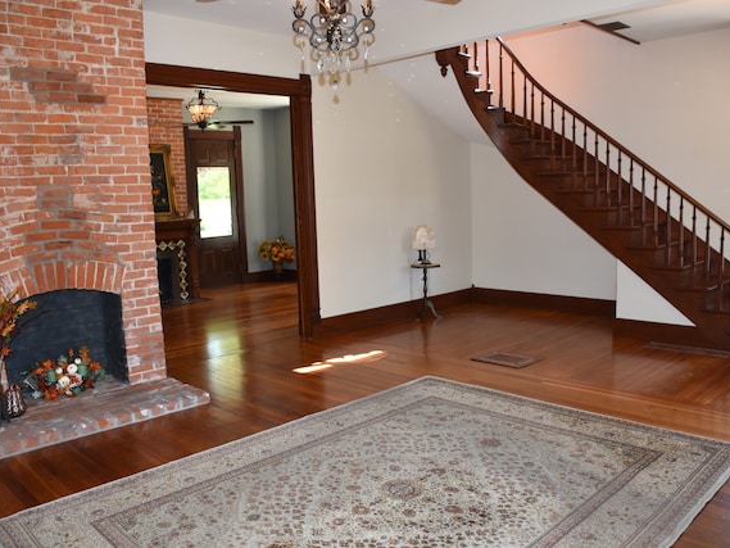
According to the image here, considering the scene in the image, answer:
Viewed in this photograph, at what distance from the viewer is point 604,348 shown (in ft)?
20.3

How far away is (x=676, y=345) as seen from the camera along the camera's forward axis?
6169mm

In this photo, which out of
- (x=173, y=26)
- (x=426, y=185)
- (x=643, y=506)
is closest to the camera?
(x=643, y=506)

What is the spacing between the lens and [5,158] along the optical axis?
4436 millimetres

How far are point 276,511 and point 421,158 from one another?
5.73 m

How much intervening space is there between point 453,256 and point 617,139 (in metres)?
2.53

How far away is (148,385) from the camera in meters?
5.14

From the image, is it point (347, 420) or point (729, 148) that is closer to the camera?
point (347, 420)

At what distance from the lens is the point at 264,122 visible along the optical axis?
11.7m

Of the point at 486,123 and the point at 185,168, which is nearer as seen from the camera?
the point at 486,123

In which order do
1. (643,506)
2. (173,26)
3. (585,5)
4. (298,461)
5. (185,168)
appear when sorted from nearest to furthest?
(643,506), (298,461), (585,5), (173,26), (185,168)

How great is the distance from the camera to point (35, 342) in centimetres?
501

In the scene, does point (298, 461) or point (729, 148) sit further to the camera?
point (729, 148)

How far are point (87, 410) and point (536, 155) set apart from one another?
518 centimetres

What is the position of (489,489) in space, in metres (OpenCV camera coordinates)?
(0.65, 1.12, 3.36)

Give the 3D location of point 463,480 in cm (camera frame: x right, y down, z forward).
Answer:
(53, 111, 347)

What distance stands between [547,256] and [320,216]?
10.3 feet

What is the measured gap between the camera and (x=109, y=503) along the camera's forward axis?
3.35m

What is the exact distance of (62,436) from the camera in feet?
13.9

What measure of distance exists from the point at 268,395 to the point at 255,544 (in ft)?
7.14

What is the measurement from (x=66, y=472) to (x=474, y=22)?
4518 mm

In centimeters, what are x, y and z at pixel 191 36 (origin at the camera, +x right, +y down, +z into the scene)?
(-154, -211, 575)

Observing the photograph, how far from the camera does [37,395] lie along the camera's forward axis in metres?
4.83
